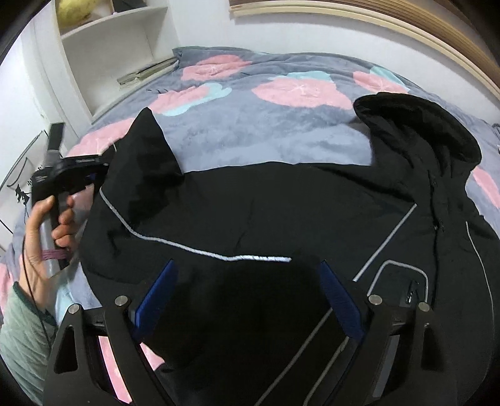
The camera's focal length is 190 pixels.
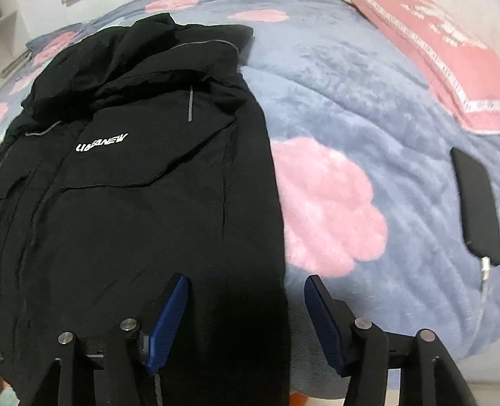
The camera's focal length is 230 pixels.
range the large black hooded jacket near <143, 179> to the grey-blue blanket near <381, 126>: 25.8 centimetres
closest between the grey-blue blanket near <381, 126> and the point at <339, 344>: The point at <339, 344>
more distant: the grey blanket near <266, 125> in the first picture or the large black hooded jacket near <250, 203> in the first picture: The grey blanket
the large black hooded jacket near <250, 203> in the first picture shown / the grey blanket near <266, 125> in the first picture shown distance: 17.8 centimetres
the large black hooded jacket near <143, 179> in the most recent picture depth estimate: 18.0 centimetres
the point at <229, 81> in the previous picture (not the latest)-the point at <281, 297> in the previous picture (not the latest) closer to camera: The point at <281, 297> in the previous picture (not the latest)
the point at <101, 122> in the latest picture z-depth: 23.2 centimetres
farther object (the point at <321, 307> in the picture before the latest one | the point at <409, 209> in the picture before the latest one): The point at <409, 209> in the picture before the latest one
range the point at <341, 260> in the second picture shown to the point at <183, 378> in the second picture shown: 12.7 centimetres
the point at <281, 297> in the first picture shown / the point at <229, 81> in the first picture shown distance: 59.4 centimetres
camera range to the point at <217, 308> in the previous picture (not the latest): 13.9 centimetres
